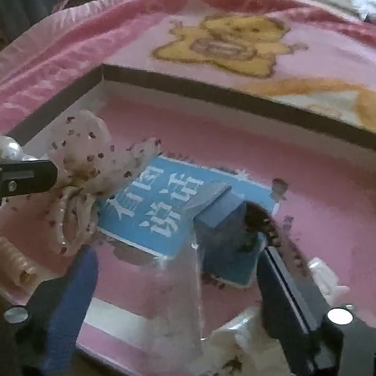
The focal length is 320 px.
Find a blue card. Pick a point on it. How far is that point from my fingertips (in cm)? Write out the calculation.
Where the fingertips would meet: at (179, 260), depth: about 12.9 cm
Blue card: at (165, 211), depth: about 21.9 cm
Forward = object depth - fingertip depth = 21.9 - 12.9 = 9.0 cm
Right of the fingertips: about -0.9 cm
Down from the fingertips: about -1.0 cm
Straight-line distance = sqrt(forward^2 + right^2 + down^2) = sqrt(9.0^2 + (-0.9)^2 + (-1.0)^2) = 9.1 cm
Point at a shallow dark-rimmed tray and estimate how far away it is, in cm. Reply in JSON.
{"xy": [230, 97], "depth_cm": 27.4}
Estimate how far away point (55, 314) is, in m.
0.08
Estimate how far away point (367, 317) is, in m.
0.16
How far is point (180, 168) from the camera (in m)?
0.25
